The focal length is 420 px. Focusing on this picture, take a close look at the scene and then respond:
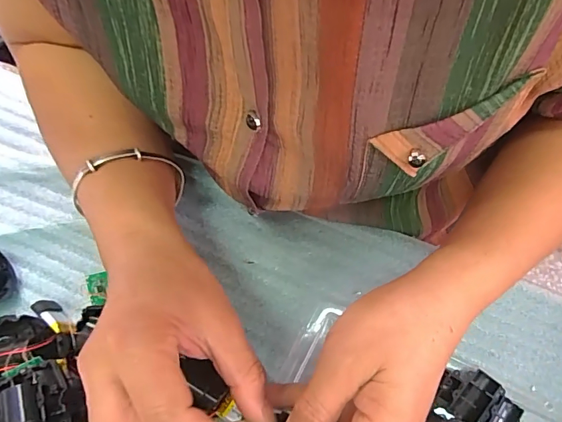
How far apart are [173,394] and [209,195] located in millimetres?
214

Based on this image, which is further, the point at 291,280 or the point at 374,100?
the point at 291,280

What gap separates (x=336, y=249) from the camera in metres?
0.344

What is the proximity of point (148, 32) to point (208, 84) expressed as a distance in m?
0.035

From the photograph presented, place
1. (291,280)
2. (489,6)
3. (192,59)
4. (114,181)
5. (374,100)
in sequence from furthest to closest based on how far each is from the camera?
(291,280) > (114,181) > (192,59) > (374,100) > (489,6)

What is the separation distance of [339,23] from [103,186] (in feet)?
0.575

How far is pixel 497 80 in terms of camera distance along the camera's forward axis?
0.637 feet

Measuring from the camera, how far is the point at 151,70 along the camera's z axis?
0.258 m

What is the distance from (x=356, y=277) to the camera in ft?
1.088

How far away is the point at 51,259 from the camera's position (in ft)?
1.229

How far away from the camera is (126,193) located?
0.278 meters

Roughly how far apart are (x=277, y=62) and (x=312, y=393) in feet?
0.528

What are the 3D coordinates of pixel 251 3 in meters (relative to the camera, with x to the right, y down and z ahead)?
(-0.010, -0.087, 0.199)

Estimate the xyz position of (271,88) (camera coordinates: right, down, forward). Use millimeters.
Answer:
(-3, -61, 229)

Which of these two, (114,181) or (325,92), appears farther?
(114,181)

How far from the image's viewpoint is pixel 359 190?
26.5cm

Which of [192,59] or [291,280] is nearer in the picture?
[192,59]

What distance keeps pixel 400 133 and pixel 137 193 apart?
162 mm

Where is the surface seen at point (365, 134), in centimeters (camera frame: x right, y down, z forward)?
(4.6, -4.0, 22.6)

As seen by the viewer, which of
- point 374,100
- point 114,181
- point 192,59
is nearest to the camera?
point 374,100

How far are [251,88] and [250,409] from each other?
0.166 metres

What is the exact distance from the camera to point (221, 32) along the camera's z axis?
22.1 cm

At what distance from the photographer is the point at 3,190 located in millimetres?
401
